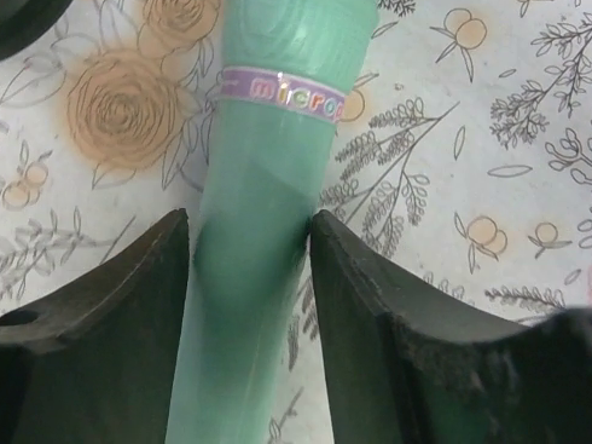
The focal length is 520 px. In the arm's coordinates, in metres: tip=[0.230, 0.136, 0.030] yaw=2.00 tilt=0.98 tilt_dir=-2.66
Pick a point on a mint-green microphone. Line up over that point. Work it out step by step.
Mint-green microphone: at (284, 69)
Where the gripper would land: (249, 223)
Gap right in the picture ≈ 0.011 m
Gap up in the picture ≈ 0.040 m
Picture right, in the arm's axes = (cos(yaw), sin(yaw)) = (cos(2.00), sin(2.00)) = (-0.416, 0.909)
Picture up, in the arm's axes = (-sin(yaw), cos(yaw)) = (-0.909, -0.416)
Move = gap right · picture right + gap up · picture up = 0.011 · (-0.416, 0.909) + 0.040 · (-0.909, -0.416) = (-0.041, -0.007) m
Goal = tip + move = (0.230, 0.136) + (-0.041, -0.007) = (0.189, 0.129) m
Distance to move = √((-0.041)² + (-0.007)²) = 0.042 m
Lined up already (within 0.02 m)? 0.042 ≥ 0.02, so no
